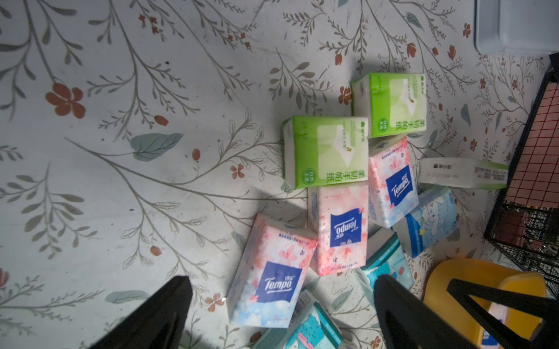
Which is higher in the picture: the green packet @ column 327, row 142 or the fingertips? the green packet @ column 327, row 142
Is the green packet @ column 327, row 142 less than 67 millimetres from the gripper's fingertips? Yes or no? no
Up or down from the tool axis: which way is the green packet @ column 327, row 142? up
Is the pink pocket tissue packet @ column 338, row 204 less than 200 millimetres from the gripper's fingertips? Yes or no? yes
